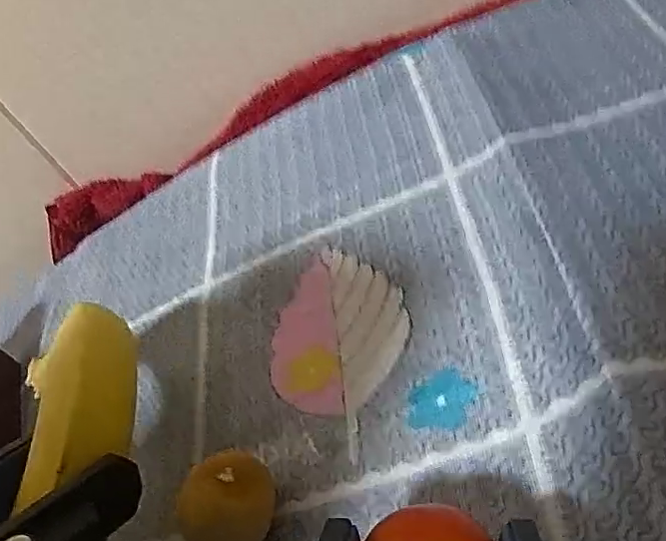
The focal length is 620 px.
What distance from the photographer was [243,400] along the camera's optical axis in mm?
195

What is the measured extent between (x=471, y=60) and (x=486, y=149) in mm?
62

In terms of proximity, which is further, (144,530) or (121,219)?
(121,219)

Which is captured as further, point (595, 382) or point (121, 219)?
point (121, 219)

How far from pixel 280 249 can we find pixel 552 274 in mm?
109

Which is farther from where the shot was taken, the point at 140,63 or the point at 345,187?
the point at 140,63

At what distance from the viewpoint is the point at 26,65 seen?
0.30 meters

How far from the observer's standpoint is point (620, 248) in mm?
158

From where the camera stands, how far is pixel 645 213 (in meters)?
0.16

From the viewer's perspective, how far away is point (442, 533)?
10.1 centimetres

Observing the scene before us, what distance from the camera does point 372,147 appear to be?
248 mm

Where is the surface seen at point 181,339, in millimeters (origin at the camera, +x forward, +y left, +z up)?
(234, 60, -26)

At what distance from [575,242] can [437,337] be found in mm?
49

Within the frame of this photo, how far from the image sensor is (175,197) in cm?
30.5

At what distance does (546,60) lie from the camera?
0.23m

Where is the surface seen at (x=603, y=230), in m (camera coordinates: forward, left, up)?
(0.165, -0.077, 0.014)

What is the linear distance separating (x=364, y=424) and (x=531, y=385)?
48mm
